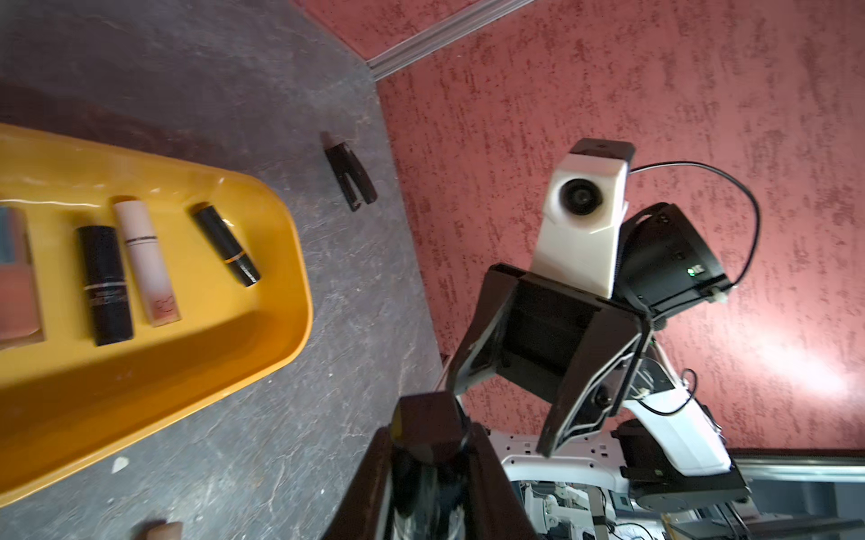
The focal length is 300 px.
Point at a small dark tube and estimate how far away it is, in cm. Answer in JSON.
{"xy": [103, 265], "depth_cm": 20.7}
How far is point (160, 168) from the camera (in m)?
0.215
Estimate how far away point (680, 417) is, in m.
0.296
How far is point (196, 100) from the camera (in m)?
0.312
